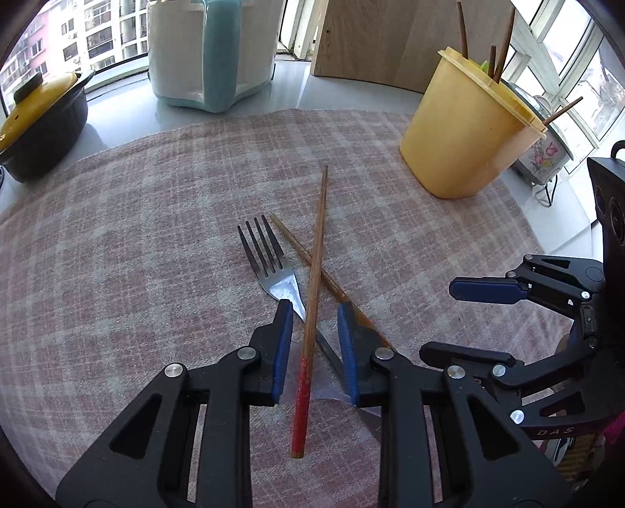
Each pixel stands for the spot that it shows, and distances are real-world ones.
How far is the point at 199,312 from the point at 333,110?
27.1 centimetres

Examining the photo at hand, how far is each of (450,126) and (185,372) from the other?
9.87 inches

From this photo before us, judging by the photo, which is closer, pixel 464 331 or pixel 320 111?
pixel 464 331

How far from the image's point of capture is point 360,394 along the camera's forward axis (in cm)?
6.3

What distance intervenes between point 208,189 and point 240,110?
0.124m

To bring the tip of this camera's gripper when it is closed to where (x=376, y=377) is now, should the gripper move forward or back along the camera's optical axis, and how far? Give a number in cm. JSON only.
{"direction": "back", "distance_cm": 6.2}

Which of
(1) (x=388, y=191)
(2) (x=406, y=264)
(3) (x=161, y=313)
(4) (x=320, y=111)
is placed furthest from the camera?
(4) (x=320, y=111)

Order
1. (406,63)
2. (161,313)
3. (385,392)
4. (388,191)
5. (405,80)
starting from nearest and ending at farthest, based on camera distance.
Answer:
(385,392)
(161,313)
(388,191)
(406,63)
(405,80)

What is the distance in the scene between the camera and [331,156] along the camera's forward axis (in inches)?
8.70

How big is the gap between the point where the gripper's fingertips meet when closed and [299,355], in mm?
32

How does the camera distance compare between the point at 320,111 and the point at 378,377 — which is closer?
the point at 378,377

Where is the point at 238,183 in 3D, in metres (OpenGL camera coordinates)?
(-0.060, 0.050, -0.183)

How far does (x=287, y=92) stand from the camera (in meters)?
0.275

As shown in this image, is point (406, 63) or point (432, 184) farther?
point (406, 63)

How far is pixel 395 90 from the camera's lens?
375 millimetres

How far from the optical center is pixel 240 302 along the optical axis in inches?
5.61

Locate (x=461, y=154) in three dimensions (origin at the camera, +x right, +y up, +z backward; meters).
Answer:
(0.137, 0.085, -0.180)

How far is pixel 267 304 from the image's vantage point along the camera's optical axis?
14.6 centimetres

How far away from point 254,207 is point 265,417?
0.145 metres

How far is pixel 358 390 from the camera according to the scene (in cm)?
6.5

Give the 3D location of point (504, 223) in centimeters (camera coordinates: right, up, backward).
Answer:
(26.8, 3.2, -25.8)

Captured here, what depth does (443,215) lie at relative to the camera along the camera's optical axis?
0.735ft

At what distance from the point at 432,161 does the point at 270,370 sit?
23.2cm

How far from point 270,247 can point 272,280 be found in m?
0.024

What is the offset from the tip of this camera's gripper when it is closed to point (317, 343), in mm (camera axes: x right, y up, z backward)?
(3, -25, -11)

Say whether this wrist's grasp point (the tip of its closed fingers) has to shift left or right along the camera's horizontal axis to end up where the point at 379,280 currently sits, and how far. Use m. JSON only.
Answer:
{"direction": "right", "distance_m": 0.049}

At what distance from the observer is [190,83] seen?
0.184 metres
